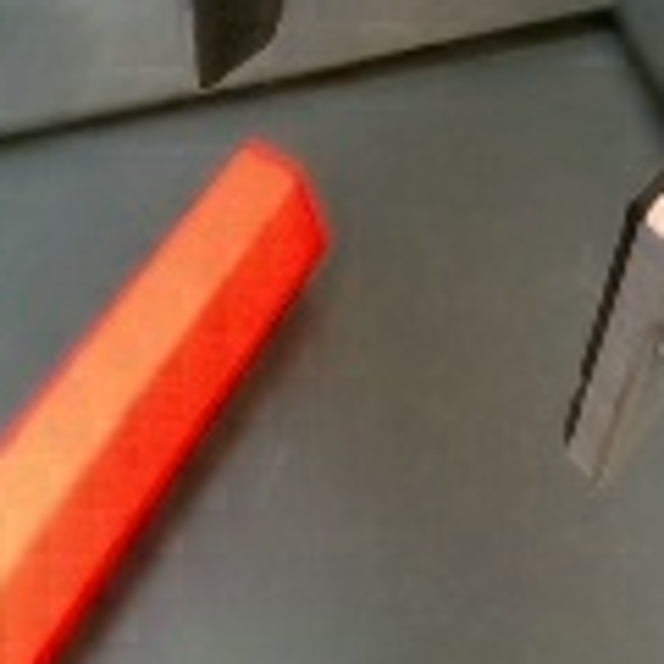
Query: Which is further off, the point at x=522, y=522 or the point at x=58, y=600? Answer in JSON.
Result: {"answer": "point at x=522, y=522"}
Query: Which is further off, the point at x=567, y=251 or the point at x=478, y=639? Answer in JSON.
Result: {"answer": "point at x=567, y=251"}
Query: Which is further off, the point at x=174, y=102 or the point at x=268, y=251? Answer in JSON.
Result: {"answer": "point at x=174, y=102"}
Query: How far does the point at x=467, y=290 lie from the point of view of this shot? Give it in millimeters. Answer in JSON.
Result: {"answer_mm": 300}
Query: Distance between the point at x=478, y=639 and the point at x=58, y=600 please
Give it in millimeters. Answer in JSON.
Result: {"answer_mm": 111}
